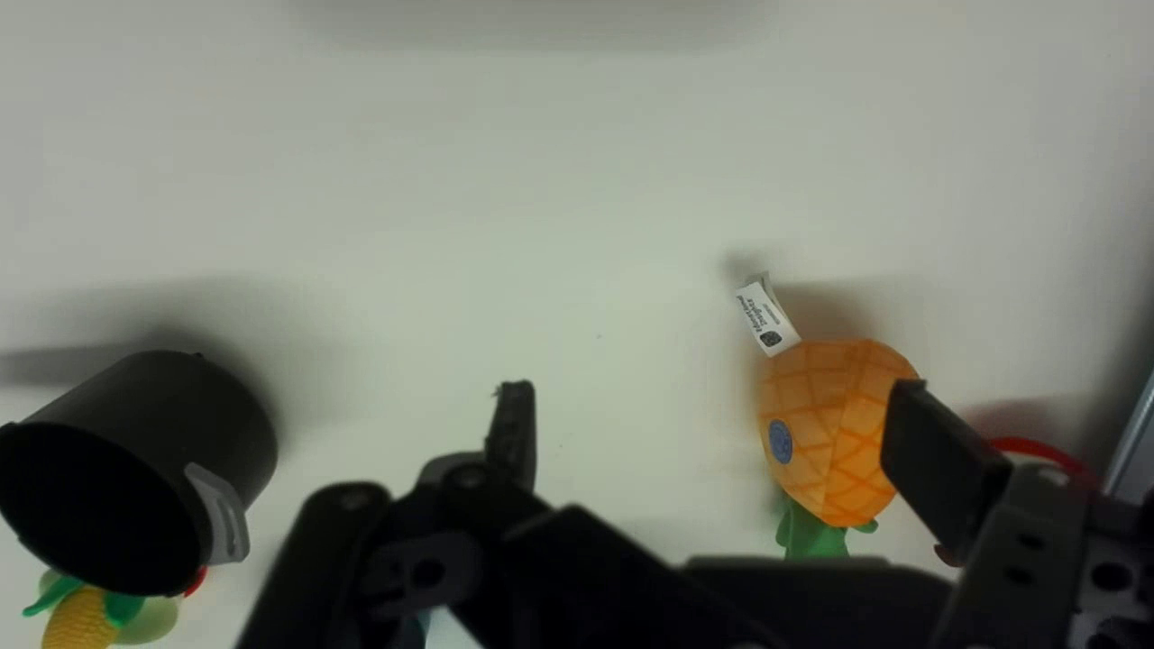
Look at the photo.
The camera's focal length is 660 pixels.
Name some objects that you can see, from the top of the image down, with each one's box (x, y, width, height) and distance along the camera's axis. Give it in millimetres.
orange pineapple plush toy: [758, 340, 159, 188], 313 mm
black pot: [0, 351, 277, 244], 355 mm

